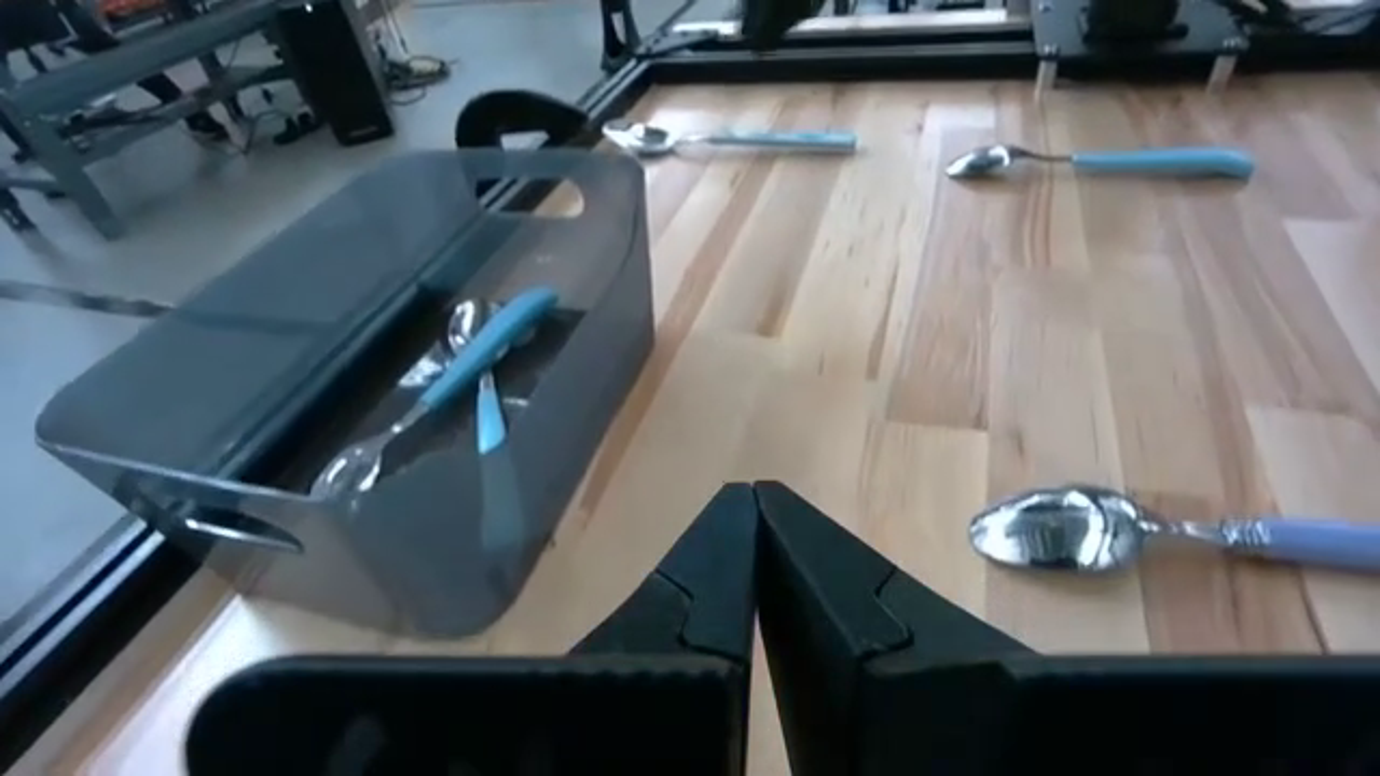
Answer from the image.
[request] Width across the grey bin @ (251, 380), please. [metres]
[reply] 0.162 m
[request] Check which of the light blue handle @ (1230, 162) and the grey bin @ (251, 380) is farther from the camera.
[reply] The light blue handle
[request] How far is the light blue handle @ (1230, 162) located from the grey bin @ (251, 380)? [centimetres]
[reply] 49.1 cm
